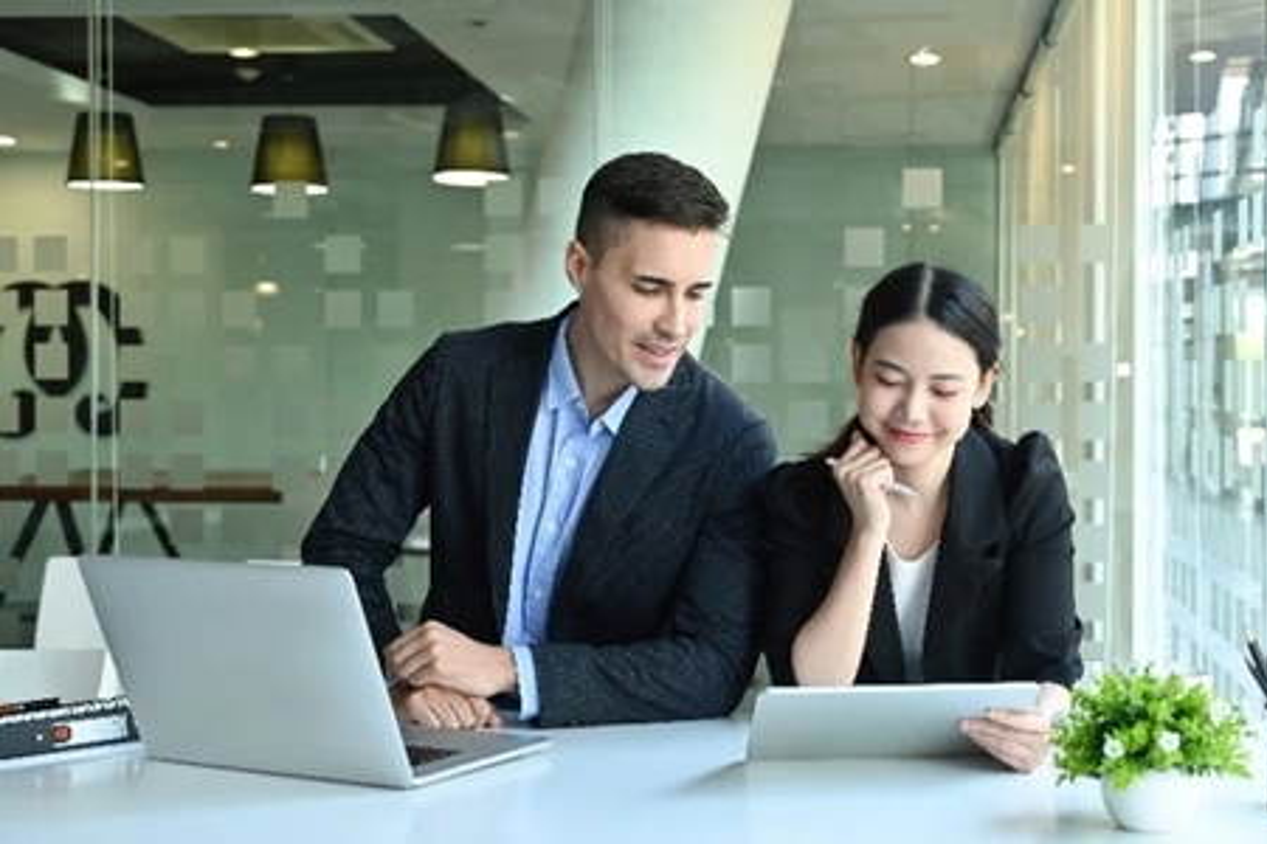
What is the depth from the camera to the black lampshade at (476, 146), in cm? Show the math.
Edge pixels: (472, 95), (472, 187)
Physical size across the line of sight ~ 25.1 cm
Size in pixels = 187 - 95 = 92 px
Focal length ~ 2020 px
Depth = focal length * physical size / size in pixels = 2020 * 25.1 / 92 = 551.1 cm
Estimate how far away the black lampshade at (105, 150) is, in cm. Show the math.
Edge pixels: (105, 110), (105, 190)
Physical size across the line of sight ~ 22.0 cm
Size in pixels = 190 - 110 = 80 px
Depth = focal length * physical size / size in pixels = 2020 * 22.0 / 80 = 555.5 cm
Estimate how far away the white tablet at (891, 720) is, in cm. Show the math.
Edge pixels: (753, 711), (1033, 707)
Physical size across the line of sight ~ 30.7 cm
Size in pixels = sqrt((1033 - 753)**2 + (711 - 707)**2) = 280 px
Depth = focal length * physical size / size in pixels = 2020 * 30.7 / 280 = 221.5 cm
